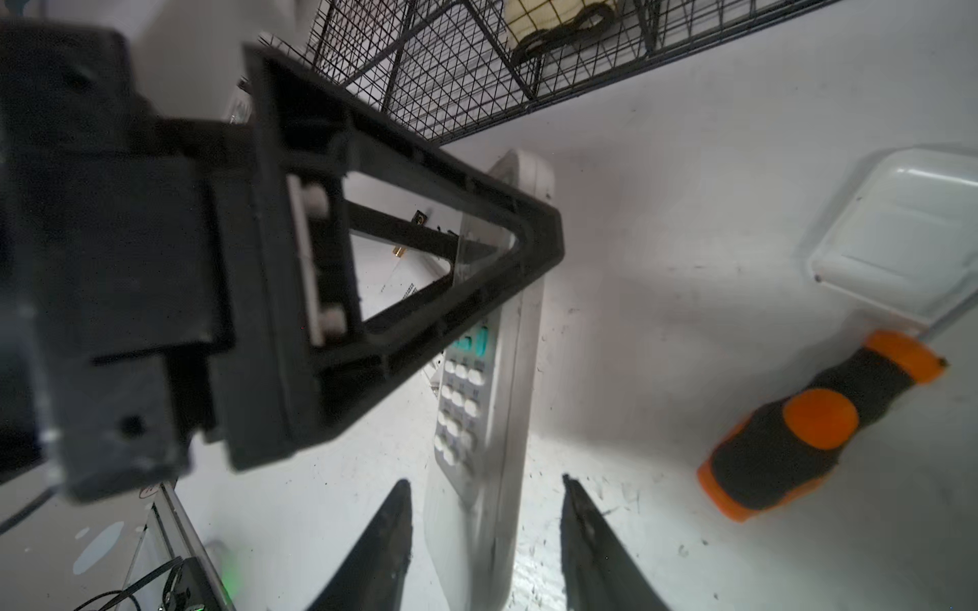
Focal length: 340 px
Seen from the wrist camera, if a straight sideways move brings the gripper against the orange-and-black screwdriver at [776, 456], which side of the orange-and-black screwdriver at [776, 456], right or left, stays untouched? right
Which way, left or right in the image, would the orange-and-black screwdriver at [776, 456] be shoved if the long white plastic remote control at [490, 361] were pushed straight into it? right
